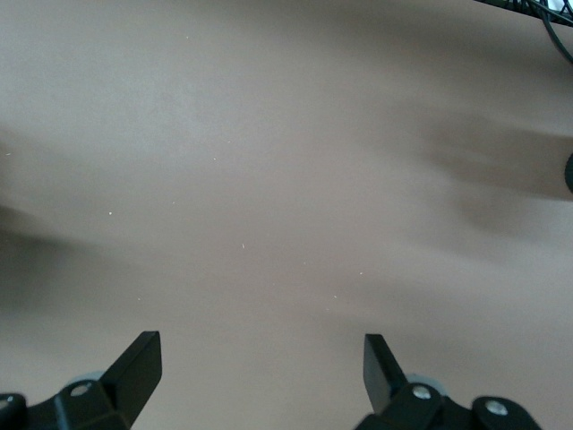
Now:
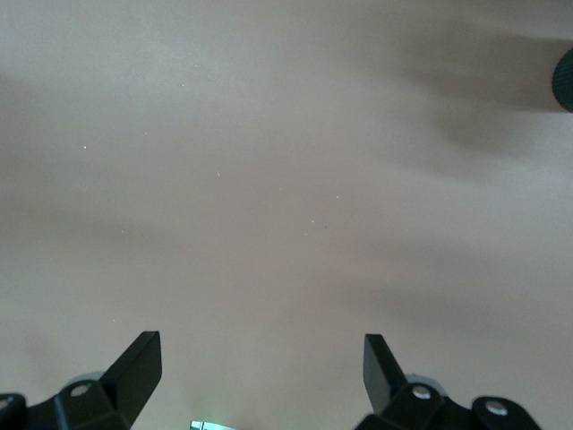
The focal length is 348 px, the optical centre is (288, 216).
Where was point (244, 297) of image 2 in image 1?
[261, 372]
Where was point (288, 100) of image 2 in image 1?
[317, 179]
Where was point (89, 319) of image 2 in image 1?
hidden
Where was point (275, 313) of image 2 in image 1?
[291, 390]
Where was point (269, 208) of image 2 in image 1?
[291, 281]
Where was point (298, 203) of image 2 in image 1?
[321, 278]
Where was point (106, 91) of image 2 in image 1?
[138, 161]
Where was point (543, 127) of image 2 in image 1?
[559, 214]
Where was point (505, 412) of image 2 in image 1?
on the gripper
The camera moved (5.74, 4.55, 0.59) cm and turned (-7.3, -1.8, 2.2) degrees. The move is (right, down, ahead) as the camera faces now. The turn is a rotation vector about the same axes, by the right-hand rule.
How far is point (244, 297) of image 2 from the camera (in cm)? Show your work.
Same point in image 1: (261, 372)
Lens distortion: small
With the camera's turn undone = (261, 372) rotated by (7.3, 1.8, -2.2) degrees = (278, 322)
Shift in x = 278 - 244 = 34 px
Pixels from centre = 278 - 288 = -10 px
Depth = (focal length · move right - pixels from centre · move ahead) / shift = (348 · 5.74 - (-10) · 0.59) / 34 = (1997.52 - (-5.9)) / 34 = 2003.42 / 34 = 58.9 cm
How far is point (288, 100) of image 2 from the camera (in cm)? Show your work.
Same point in image 1: (317, 179)
Lens distortion: small
With the camera's turn undone = (317, 179) rotated by (7.3, 1.8, -2.2) degrees = (326, 132)
Shift in x = 326 - 288 = 38 px
Pixels from centre = 326 - 288 = 38 px
Depth = (focal length · move right - pixels from centre · move ahead) / shift = (348 · 5.74 - 38 · 0.59) / 38 = (1997.52 - 22.42) / 38 = 1975.1 / 38 = 52.0 cm
